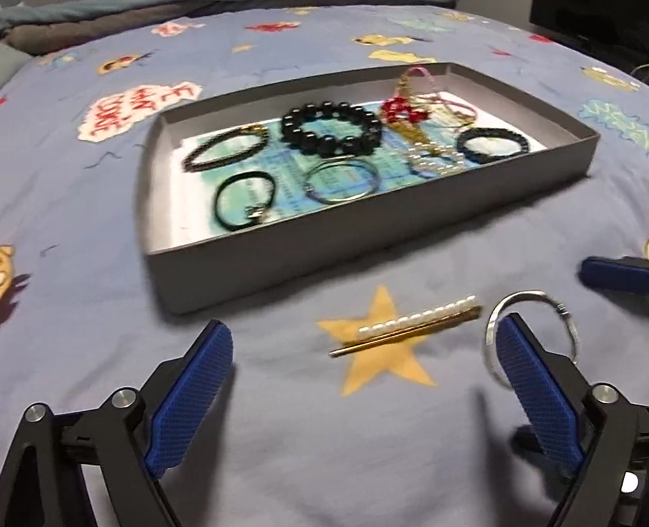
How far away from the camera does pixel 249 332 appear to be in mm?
144

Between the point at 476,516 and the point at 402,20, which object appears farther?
the point at 402,20

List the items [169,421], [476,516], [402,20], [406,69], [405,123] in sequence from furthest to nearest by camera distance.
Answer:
[402,20]
[406,69]
[405,123]
[476,516]
[169,421]

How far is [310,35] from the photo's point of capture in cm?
56.3

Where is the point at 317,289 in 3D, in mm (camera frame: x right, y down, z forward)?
(-3, 12, 158)

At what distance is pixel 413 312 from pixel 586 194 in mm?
159

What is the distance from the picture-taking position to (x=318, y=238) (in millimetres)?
149

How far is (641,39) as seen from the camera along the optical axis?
2.514ft

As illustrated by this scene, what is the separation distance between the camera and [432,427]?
119 millimetres

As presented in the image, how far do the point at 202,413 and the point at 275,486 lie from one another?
0.124ft

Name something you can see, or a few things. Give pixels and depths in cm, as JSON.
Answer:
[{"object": "grey tray", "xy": [377, 243], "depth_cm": 16.5}, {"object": "pearl hair clip", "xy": [411, 326], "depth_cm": 14.4}]

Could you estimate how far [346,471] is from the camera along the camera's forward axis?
10.9 cm

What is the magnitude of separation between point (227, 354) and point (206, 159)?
178 mm

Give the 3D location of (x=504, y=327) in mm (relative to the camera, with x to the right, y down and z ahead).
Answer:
(57, 22, 105)

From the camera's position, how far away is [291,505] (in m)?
0.100

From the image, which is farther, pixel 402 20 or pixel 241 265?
pixel 402 20

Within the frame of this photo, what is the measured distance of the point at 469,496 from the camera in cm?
10.1

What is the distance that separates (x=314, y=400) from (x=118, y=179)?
0.217 meters
